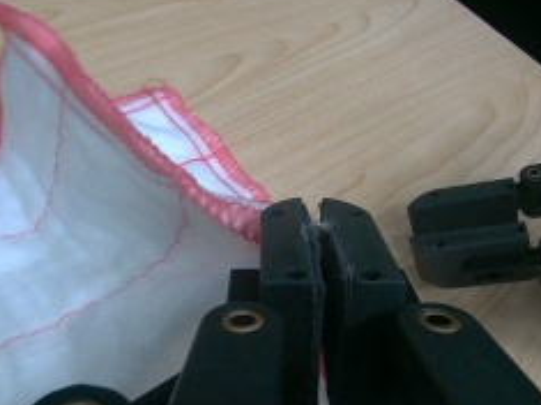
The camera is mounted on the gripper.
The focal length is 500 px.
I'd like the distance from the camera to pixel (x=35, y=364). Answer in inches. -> 5.4 inches.
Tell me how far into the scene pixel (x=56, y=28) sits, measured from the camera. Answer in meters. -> 0.242 meters.
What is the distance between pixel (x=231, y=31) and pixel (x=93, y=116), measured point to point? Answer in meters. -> 0.138 meters.
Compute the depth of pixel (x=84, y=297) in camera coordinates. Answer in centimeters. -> 16.0 centimeters.
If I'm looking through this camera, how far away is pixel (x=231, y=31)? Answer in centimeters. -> 28.3 centimeters.
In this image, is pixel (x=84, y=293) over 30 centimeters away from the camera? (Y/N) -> N.
